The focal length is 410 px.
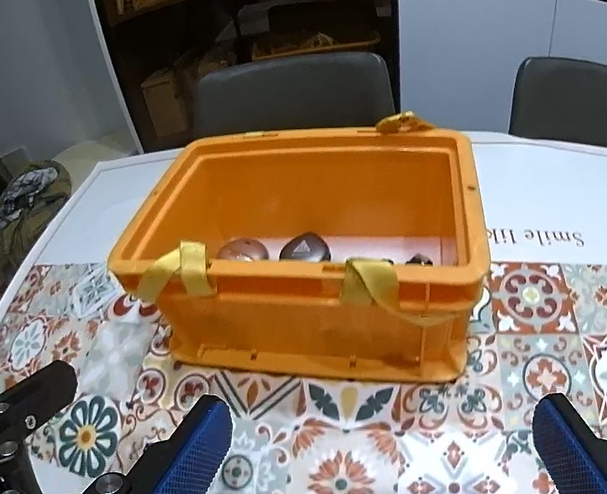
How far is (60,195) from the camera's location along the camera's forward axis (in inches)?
48.83

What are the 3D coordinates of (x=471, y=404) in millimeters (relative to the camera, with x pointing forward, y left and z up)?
(311, -143, -136)

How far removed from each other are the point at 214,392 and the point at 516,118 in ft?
2.020

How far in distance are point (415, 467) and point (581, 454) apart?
0.249 meters

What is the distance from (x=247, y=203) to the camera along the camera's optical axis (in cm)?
46.2

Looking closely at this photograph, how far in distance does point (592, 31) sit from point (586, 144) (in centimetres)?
46.7

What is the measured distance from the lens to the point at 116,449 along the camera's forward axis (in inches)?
13.51

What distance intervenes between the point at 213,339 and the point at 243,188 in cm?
16.9

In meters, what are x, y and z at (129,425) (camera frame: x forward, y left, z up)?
(0.361, 0.186, -0.172)

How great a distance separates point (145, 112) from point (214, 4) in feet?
2.146

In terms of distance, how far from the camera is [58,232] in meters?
0.654

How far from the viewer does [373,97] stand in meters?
0.687

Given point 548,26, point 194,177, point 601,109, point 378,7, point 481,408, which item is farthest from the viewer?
point 378,7

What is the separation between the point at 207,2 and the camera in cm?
149.8

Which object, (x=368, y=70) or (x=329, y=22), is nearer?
(x=368, y=70)

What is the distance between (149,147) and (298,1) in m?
0.740

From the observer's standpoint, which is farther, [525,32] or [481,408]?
[525,32]

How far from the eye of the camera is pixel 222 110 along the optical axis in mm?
739

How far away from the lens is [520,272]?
40.4 centimetres

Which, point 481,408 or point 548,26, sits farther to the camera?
point 548,26

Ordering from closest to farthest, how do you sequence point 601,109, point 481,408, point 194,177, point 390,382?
point 481,408 → point 390,382 → point 194,177 → point 601,109

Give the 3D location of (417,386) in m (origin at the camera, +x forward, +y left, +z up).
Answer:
(0.336, -0.099, -0.124)

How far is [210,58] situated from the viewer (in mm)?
1196
